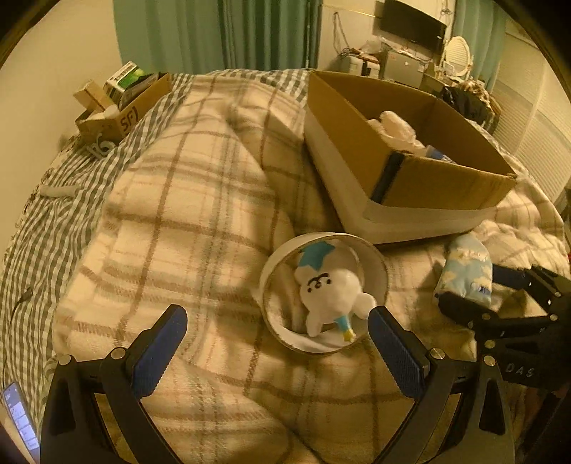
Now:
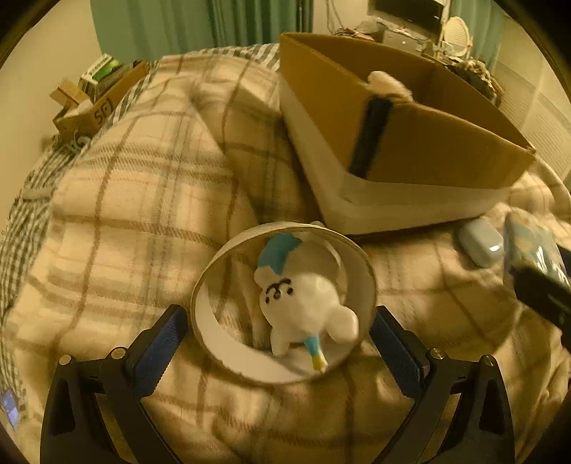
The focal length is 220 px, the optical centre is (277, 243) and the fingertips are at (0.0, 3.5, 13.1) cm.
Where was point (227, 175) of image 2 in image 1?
[271, 194]
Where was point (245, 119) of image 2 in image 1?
[279, 145]
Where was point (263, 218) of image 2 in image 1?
[296, 230]
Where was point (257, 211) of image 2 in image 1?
[292, 224]
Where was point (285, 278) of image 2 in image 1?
[324, 273]
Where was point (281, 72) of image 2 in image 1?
[309, 108]
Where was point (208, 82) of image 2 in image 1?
[241, 107]
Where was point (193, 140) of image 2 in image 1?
[241, 161]
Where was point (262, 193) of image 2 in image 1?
[294, 210]
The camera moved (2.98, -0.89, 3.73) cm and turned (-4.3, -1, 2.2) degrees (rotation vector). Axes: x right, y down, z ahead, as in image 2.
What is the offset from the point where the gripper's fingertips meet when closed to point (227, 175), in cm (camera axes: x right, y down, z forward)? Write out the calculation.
Same point in image 1: (271, 194)
Lens distortion: small
Corrected for the turn = (271, 194) rotated by (4.3, 1, -2.2) degrees = (273, 177)
Shift in x = 273 - 227 = 46 px
Pixels from centre = 273 - 277 = -4 px
Depth = (focal length · move right - pixels from centre · move ahead) / shift = (220 · 2.98 - (-4) · 3.73) / 46 = (655.6 - (-14.92)) / 46 = 670.52 / 46 = 14.6 cm
Right of the camera ≈ -3.5 cm
Down from the camera ≈ -4.8 cm
Offset = (right, down, depth) - fingertips = (-3.5, -4.8, 14.6) - (0.0, 3.5, 13.1) = (-3.5, -8.3, 1.5) cm
Between the fingers? no
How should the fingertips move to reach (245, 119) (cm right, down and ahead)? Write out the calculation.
Same point in image 1: (279, 145)
Lens distortion: too large to triangulate
Depth ≈ 17.5 cm
Right of the camera ≈ -2.9 cm
Down from the camera ≈ -11.3 cm
Offset = (right, down, depth) - fingertips = (-2.9, -11.3, 17.5) - (0.0, 3.5, 13.1) = (-2.9, -14.8, 4.4) cm
Between the fingers? no
